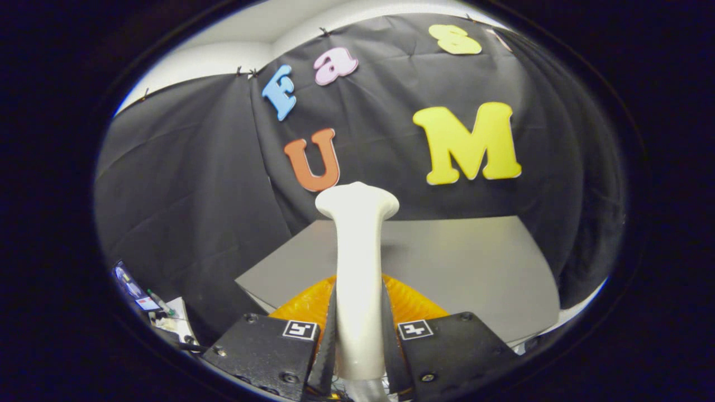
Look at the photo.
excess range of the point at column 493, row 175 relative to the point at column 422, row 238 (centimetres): 16.8
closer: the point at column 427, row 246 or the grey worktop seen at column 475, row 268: grey worktop seen at column 475, row 268
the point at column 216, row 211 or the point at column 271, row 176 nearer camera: point at column 216, row 211
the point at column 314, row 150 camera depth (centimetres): 71.5
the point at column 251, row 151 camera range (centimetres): 76.5
